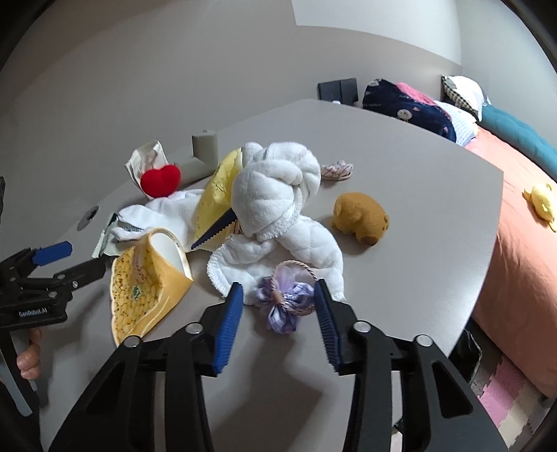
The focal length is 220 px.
Query: Tell me if the point at (401,231) is nearer to the camera than 35 cm. (Y/N)
Result: Y.
Query: Let me know the depth of the point at (203,153). Measure in centimetres.
Result: The camera sees the point at (203,153) at a depth of 25.2 cm.
Query: Distance of the point at (268,81) from the lens? Measure in centimetres.
Result: The camera is separated from the point at (268,81) by 42.5 cm.
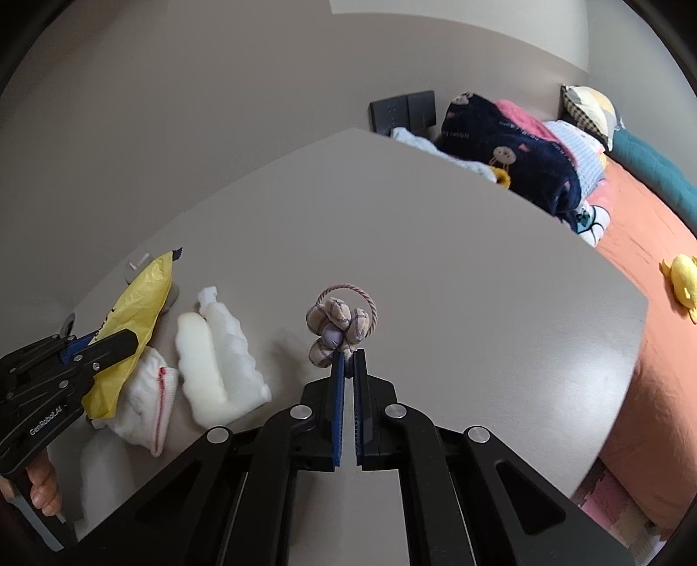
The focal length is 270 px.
Query: Tell me if the point at (296,124) is nearer to the camera than 20 cm. (Y/N)
Result: N.
Query: Let me know the depth of the point at (572,359). Measure in centimetres.
Result: The camera sees the point at (572,359) at a depth of 13.7 cm.
Query: Distance of the point at (140,375) from the lens? Measure in centimetres.
Result: The camera is separated from the point at (140,375) by 15.7 cm.
